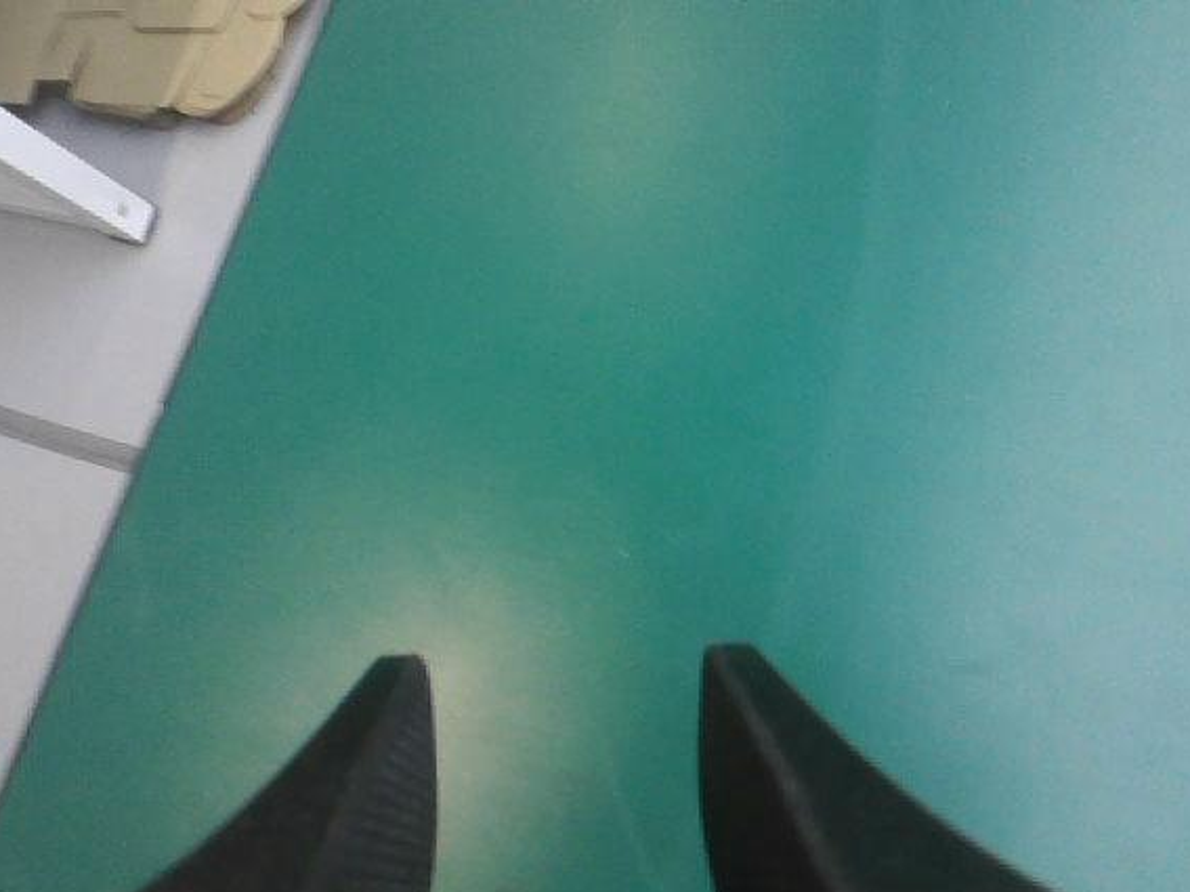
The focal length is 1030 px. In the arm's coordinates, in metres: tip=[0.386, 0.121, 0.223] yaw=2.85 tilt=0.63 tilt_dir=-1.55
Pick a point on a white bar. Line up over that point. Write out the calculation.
White bar: at (17, 147)
Where the gripper would land: (693, 703)
Gap right in the image ≈ -0.170 m
Gap up in the image ≈ 0.153 m
Image right, in the arm's axes = (cos(yaw), sin(yaw)) = (cos(2.85), sin(2.85)) = (-0.958, 0.287)
Image up, in the arm's axes = (-sin(yaw), cos(yaw)) = (-0.287, -0.958)
Move = gap right * image right + gap up * image up = -0.170 * (-0.958, 0.287) + 0.153 * (-0.287, -0.958) = (0.119, -0.195) m
Target = tip + move = (0.386, 0.121) + (0.119, -0.195) = (0.505, -0.074) m
Distance to move = sqrt(0.119^2 + (-0.195)^2) = 0.228 m
Lined up before the move (within 0.02 m)? 0.228 >= 0.02, so no
